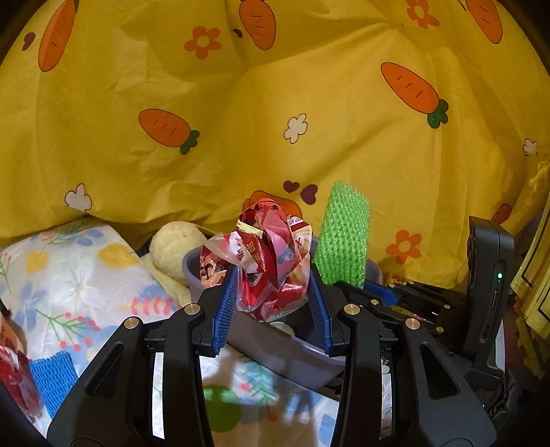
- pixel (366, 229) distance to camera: 205 millimeters.
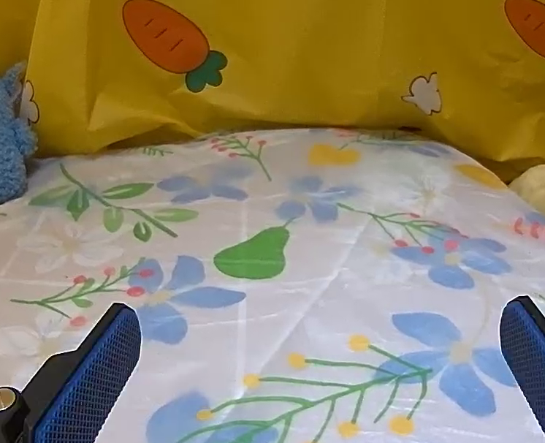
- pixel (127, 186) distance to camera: 478 millimeters.
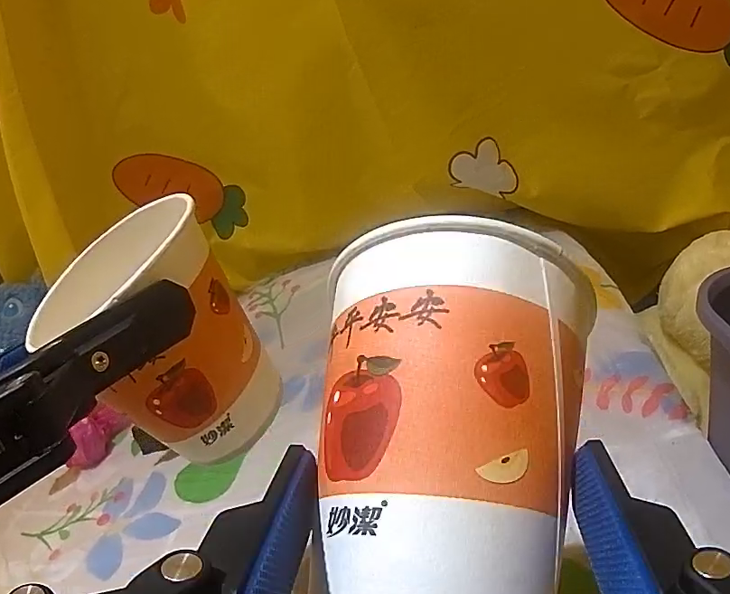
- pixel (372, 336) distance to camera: 115 millimeters.
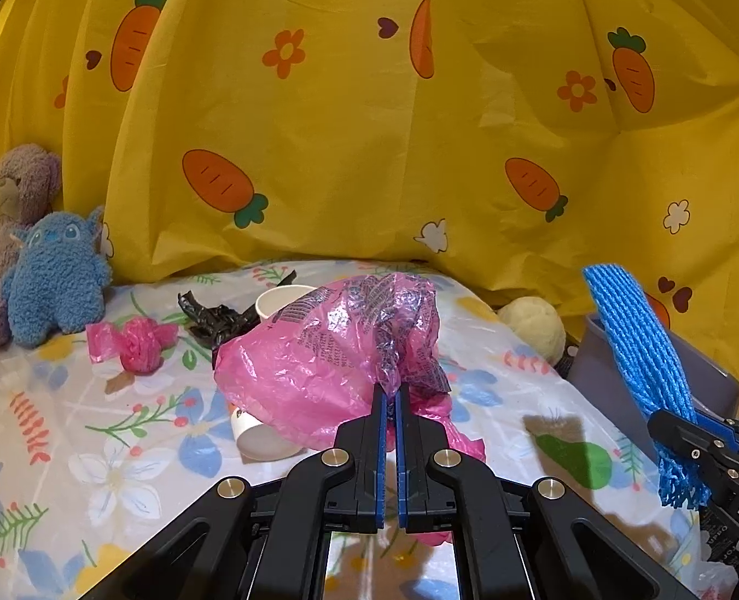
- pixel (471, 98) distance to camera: 480 millimeters.
